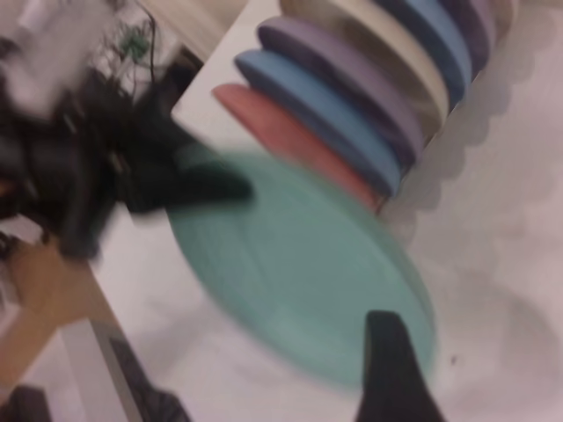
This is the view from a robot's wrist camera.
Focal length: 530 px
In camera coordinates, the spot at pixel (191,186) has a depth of 0.318 metres.
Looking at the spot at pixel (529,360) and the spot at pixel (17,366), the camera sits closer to the spot at pixel (529,360).
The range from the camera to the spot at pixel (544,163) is 0.455 metres.
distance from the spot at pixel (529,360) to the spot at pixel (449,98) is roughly 0.219 metres
